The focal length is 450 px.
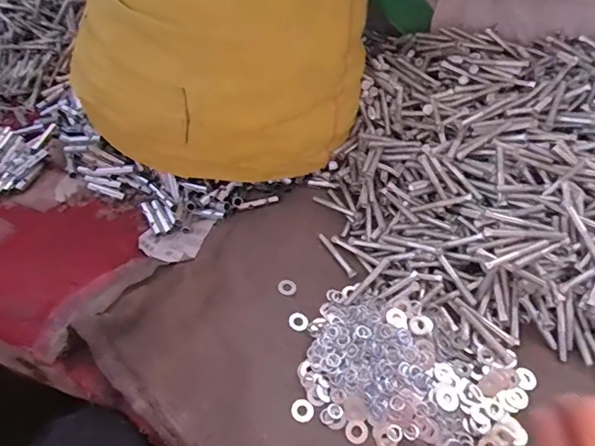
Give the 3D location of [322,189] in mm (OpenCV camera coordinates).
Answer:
(28, -37, 503)

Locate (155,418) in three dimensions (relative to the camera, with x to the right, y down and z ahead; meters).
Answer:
(-0.109, 0.150, 0.345)

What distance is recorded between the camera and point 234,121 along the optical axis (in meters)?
0.435

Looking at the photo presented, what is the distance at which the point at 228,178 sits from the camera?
0.478 metres

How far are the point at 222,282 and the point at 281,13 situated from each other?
0.818ft

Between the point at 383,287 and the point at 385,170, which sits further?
the point at 385,170

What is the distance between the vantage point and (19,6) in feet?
2.157

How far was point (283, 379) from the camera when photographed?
36.8 centimetres

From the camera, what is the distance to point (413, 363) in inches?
14.33

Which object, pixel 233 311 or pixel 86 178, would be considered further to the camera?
pixel 86 178

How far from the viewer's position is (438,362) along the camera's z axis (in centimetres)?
36.8

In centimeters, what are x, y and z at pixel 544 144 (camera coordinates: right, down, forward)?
(23.5, -7.5, 43.0)

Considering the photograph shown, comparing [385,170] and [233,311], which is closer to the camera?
[233,311]

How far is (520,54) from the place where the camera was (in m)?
0.504

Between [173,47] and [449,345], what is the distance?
0.365m

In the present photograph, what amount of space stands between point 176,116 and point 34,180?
0.205 metres

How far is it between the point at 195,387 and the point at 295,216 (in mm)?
195

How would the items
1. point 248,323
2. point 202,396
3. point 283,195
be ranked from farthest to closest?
point 283,195 > point 248,323 > point 202,396

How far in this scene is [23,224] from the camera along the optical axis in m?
0.469

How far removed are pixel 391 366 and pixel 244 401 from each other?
120 mm

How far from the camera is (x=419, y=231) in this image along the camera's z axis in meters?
0.441

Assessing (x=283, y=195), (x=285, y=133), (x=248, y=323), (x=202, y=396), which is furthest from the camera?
(x=283, y=195)

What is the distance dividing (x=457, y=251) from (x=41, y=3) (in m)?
0.688
